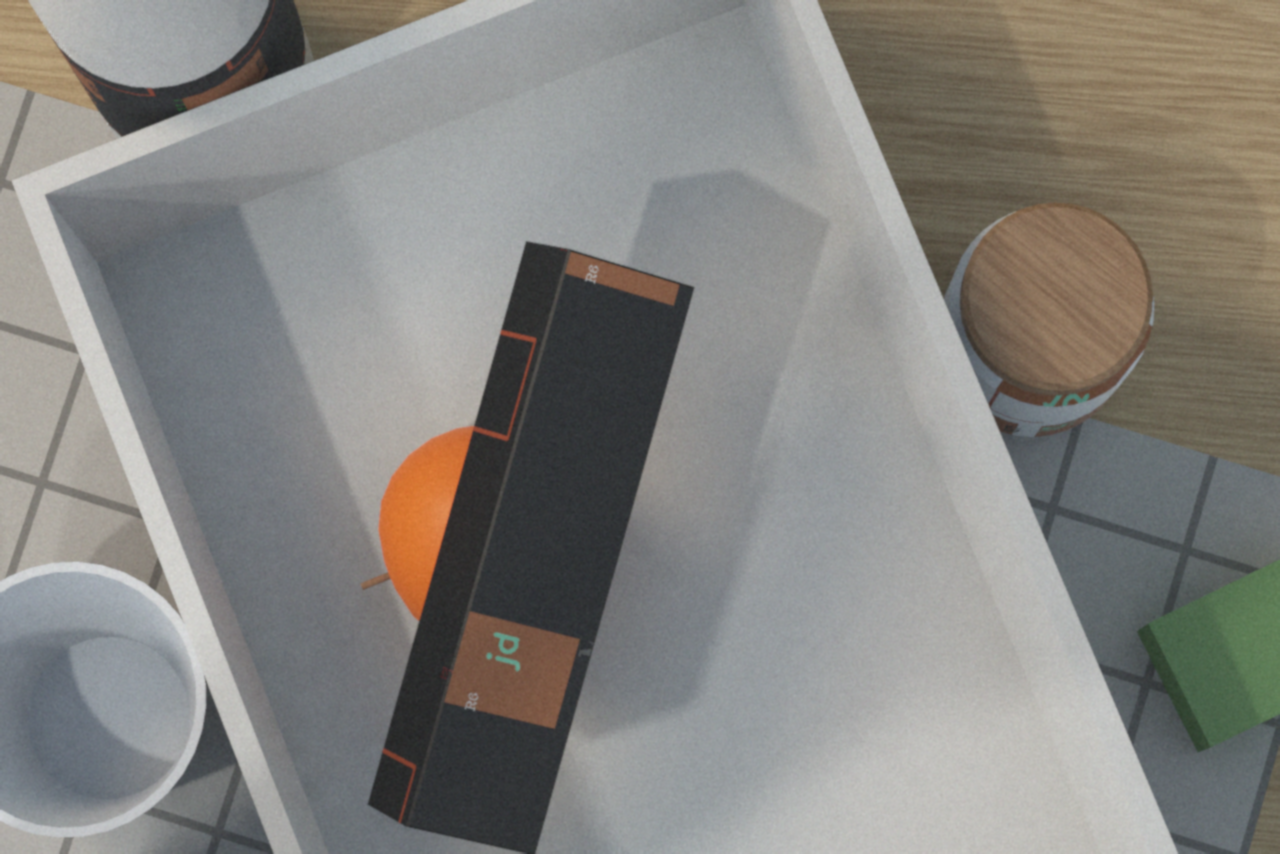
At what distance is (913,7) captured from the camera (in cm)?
134.9

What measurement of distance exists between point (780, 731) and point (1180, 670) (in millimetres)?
138

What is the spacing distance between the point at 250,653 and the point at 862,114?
0.940 ft

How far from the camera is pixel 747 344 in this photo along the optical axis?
1.329 m

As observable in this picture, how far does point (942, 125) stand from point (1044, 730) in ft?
0.705

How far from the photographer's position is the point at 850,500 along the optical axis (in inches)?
52.01

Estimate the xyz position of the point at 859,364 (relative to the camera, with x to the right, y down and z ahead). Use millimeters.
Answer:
(76, -22, 1328)

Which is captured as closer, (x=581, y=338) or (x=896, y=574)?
(x=581, y=338)

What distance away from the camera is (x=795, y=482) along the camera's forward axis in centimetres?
132.2

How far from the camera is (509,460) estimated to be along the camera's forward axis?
1.203 m

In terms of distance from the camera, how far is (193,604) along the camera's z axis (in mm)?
1199

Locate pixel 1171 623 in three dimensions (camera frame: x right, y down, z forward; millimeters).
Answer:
(179, 66, 1286)

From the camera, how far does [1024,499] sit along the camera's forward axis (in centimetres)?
120.3

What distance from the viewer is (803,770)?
4.291 feet

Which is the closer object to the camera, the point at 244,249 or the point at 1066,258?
the point at 1066,258

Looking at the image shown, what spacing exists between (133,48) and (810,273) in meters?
0.285

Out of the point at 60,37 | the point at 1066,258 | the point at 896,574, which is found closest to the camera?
the point at 60,37

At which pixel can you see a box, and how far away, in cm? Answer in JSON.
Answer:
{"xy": [530, 548], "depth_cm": 120.9}
